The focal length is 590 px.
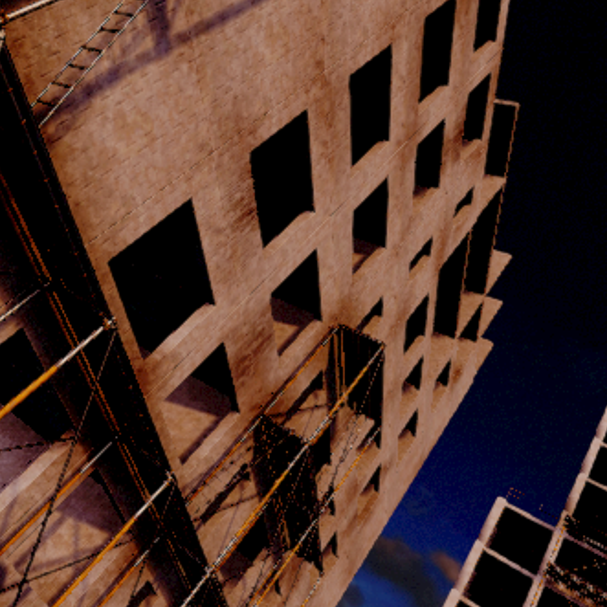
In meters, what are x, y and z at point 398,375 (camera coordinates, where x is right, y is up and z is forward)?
(3.97, -3.06, 26.75)

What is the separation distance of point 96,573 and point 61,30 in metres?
11.2

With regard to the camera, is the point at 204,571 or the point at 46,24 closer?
the point at 46,24

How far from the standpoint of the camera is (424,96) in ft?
69.1

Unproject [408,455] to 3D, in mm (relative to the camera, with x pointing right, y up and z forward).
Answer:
(5421, -8199, 33632)

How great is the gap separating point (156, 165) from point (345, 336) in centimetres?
1030

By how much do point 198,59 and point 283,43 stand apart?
2517mm

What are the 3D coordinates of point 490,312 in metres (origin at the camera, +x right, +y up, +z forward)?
(11.90, -0.48, 40.75)

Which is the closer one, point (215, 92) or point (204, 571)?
point (215, 92)

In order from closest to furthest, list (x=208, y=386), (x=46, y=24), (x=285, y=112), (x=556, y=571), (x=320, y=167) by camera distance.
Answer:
1. (x=46, y=24)
2. (x=285, y=112)
3. (x=320, y=167)
4. (x=208, y=386)
5. (x=556, y=571)

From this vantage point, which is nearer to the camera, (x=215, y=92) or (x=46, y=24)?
(x=46, y=24)

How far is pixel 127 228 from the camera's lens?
9776 mm

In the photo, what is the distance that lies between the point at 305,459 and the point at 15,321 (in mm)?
9268

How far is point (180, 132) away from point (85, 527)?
32.4ft

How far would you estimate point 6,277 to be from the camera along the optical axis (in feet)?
26.4

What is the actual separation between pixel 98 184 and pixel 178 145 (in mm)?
1864

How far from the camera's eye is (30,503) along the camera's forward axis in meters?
10.1

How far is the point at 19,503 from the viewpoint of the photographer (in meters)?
9.90

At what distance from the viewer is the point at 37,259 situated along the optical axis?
812 cm

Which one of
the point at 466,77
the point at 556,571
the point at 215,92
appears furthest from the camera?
the point at 556,571

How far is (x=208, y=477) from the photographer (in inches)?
590

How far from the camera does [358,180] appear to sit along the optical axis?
16.7 meters

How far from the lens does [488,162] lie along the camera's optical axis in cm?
3050
